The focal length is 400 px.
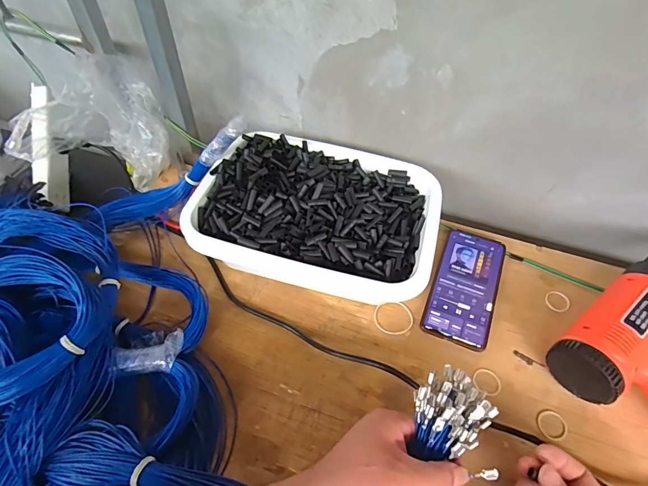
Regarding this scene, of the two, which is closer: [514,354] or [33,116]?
[514,354]

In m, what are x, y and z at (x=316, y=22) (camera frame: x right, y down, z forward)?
(-0.009, -0.279, 0.511)

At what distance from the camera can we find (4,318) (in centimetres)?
41.1

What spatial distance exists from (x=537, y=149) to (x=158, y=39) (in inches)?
19.91

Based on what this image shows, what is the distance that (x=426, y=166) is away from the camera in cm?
61.8

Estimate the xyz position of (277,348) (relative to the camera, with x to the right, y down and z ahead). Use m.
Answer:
(-0.054, 0.122, 0.468)

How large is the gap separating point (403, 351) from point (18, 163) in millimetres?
643

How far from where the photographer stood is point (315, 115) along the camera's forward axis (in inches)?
24.24

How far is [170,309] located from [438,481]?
35.0 centimetres

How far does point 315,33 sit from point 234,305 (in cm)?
36.3

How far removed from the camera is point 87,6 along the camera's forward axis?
0.521 m

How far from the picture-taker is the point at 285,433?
409mm

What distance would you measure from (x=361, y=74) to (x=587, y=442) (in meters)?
0.499

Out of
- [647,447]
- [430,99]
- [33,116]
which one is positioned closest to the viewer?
[647,447]

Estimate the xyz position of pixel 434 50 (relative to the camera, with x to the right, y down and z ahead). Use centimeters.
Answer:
(13.4, -23.4, 49.2)

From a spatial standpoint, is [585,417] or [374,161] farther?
[374,161]

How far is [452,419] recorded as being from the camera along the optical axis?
13.71 inches

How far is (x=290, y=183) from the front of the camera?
1.681 feet

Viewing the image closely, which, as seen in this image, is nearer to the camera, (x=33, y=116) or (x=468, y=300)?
(x=468, y=300)

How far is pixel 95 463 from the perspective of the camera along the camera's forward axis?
350 millimetres

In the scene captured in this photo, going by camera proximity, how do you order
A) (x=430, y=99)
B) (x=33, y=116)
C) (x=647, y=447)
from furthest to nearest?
(x=33, y=116) → (x=430, y=99) → (x=647, y=447)

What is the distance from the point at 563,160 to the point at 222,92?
50.5 centimetres

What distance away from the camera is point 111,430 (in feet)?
1.211
